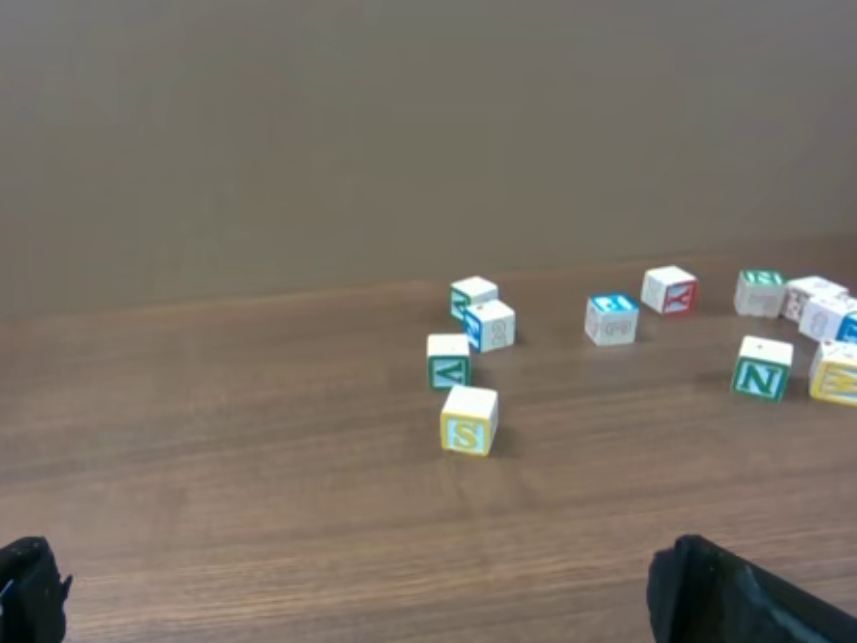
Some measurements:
<question>Which side of the yellow cube seen at (842,365) needs a block so the cream cube seen at (469,412) can't slide sideways into it, left or right, from the camera's view?</question>
<answer>left</answer>
<question>After the yellow cube seen at (842,365) and the cream cube seen at (469,412) trade places, the yellow cube seen at (842,365) ends up on which side of where it started in the image, right or left?</question>
<answer>left</answer>
